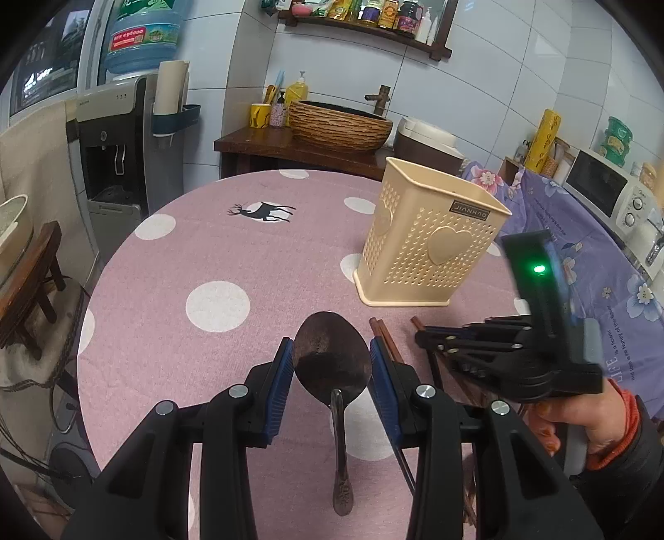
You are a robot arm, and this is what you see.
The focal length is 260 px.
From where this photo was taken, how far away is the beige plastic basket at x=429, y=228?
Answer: approximately 224 millimetres
